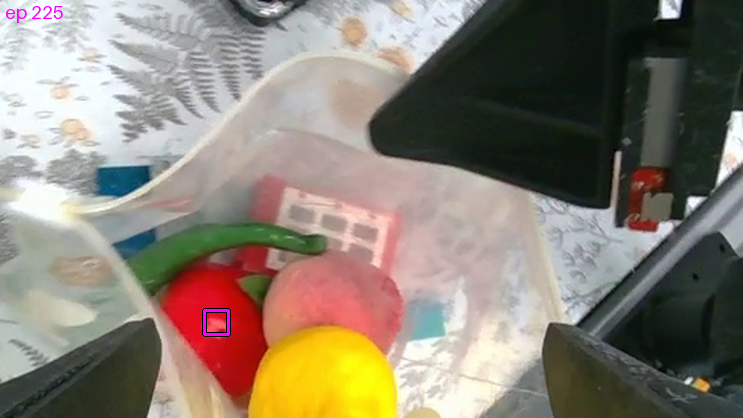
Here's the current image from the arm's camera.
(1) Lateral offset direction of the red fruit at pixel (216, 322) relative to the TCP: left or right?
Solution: For the red fruit at pixel (216, 322), it's left.
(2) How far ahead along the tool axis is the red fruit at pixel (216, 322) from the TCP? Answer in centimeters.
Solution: About 11.1 centimetres, forward only.
